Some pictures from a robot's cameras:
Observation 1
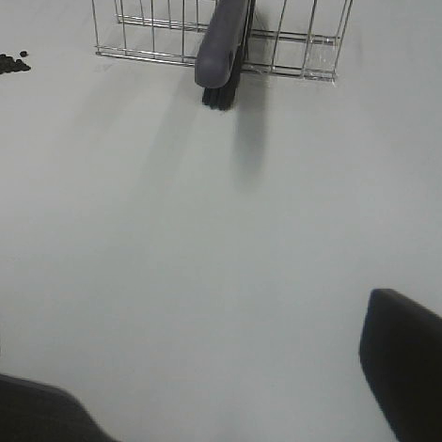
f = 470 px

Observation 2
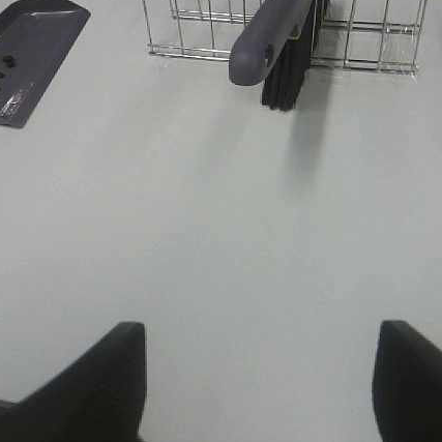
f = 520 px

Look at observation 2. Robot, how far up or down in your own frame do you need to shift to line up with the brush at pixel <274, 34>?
6.6 cm up
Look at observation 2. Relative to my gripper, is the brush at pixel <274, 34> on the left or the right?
right
